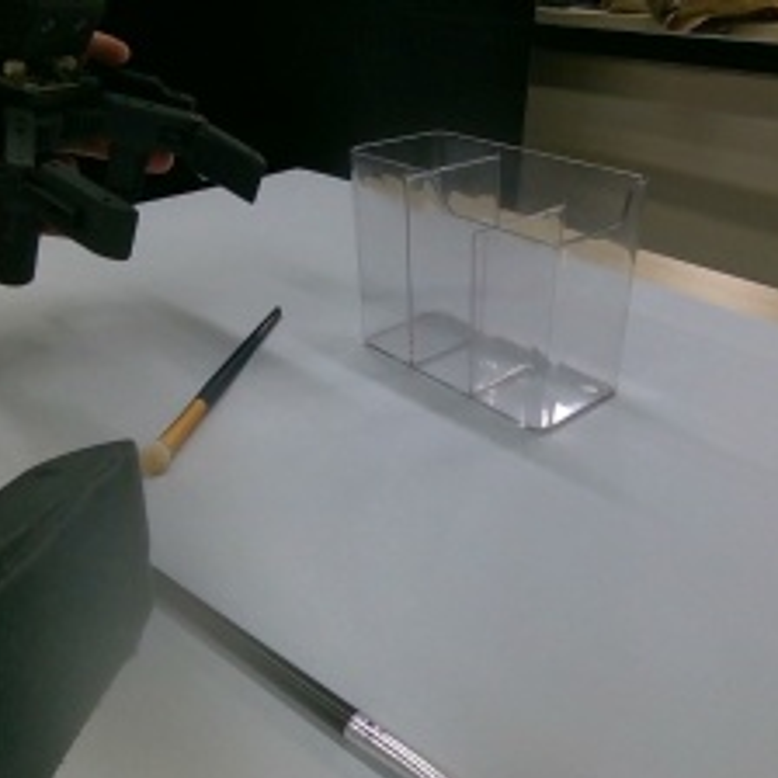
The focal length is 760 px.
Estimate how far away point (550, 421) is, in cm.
32.4
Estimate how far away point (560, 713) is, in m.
0.205
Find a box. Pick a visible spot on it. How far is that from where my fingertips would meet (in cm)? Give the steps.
Where the fingertips would meet: pixel (502, 459), depth ≈ 11.2 cm
Box: pixel (467, 307), depth ≈ 32.5 cm
Ahead = object depth − fingertip depth = 32.5 − 11.2 = 21.3 cm
Right of the fingertips ≈ 0.1 cm
Down from the fingertips ≈ -5.3 cm
Distance = √(ahead² + right² + down²) = √(21.3² + 0.1² + (-5.3)²) = 21.9 cm
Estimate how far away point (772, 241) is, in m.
1.465
